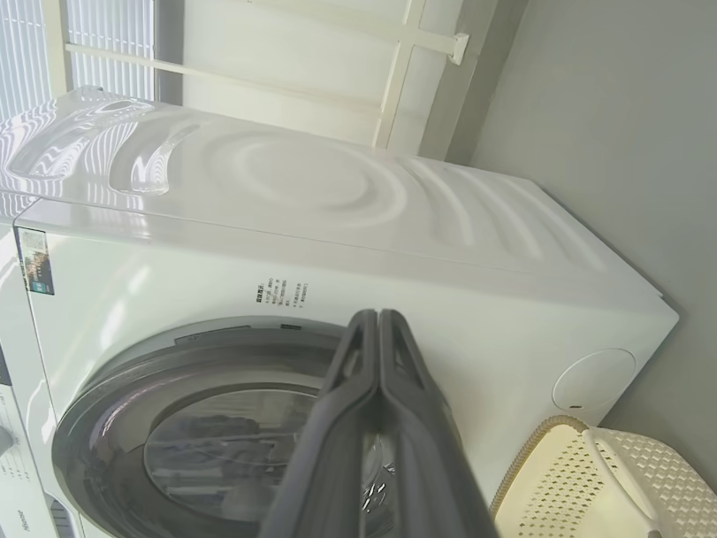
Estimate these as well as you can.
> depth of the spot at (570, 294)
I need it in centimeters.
49.2 cm.
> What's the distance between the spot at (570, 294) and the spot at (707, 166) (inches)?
Roughly 9.7 in.
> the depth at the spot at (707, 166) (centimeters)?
It's about 52.4 cm away.
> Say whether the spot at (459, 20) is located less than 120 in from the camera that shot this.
yes
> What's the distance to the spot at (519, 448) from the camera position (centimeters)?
Approximately 59.2 cm.
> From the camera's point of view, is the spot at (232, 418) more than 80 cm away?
no
